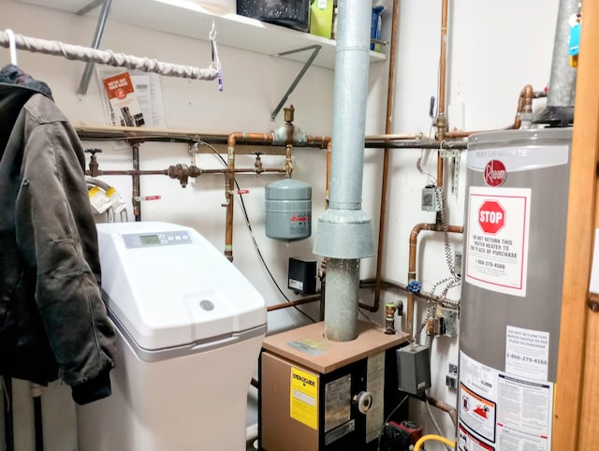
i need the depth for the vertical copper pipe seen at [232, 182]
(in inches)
Roughly 99.3 in from the viewpoint.

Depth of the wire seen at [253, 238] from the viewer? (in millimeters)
About 2781 mm.

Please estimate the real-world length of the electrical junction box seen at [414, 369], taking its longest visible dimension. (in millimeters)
It measures roughly 190 mm.

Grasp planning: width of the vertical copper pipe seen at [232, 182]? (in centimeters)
Maybe 3.7 cm.

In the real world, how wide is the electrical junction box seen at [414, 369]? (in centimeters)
Something like 12.3 cm.

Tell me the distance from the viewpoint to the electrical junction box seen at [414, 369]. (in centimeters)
243.1 cm, roughly.

